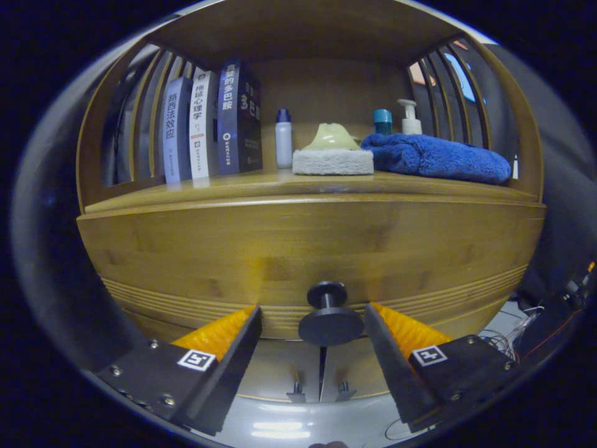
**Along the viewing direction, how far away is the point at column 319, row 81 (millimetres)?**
373 mm

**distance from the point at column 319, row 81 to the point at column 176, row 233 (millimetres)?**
488 mm

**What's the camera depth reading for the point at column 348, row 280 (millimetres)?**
134 mm

